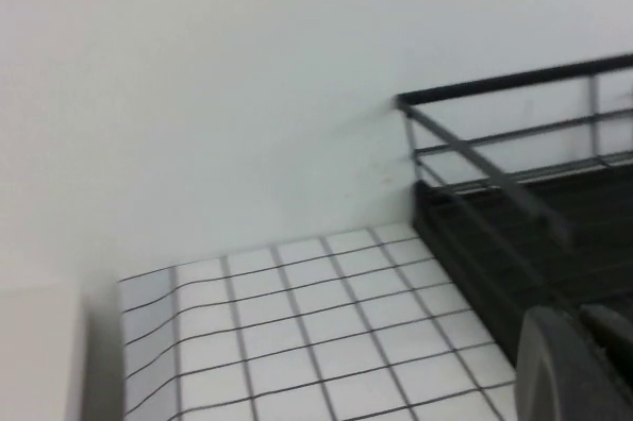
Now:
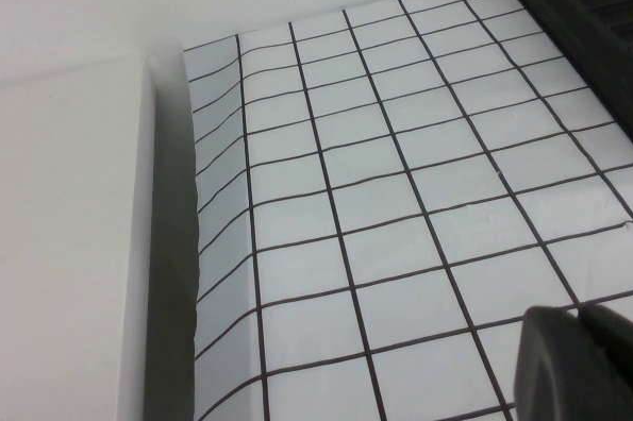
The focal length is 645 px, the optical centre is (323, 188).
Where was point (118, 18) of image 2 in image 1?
[58, 249]
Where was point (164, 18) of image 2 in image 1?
[103, 250]
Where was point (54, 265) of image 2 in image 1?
out of view
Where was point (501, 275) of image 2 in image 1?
out of view
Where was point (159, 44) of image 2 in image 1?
[94, 273]
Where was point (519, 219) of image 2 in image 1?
out of view
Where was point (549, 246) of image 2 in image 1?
out of view
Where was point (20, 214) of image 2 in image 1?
out of view
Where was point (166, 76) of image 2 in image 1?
[97, 302]
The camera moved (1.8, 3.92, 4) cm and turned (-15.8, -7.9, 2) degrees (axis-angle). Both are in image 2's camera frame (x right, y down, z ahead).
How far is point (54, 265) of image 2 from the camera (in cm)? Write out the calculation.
Same point in image 1: out of view, so can't triangulate
Depth ~ 36.6 cm
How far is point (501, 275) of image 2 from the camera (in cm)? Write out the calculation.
Same point in image 1: out of view, so can't triangulate
Depth ~ 30.7 cm
